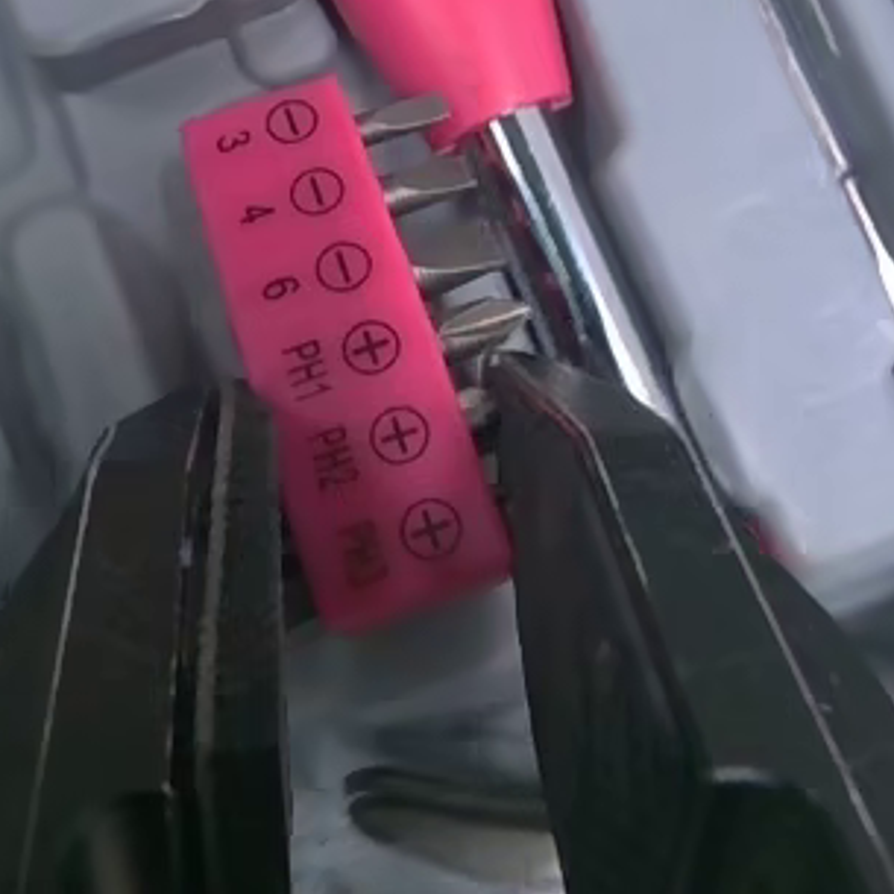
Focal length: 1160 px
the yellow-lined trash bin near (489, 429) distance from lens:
Not in the image.
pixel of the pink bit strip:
(306, 247)
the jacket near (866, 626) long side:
Not visible.
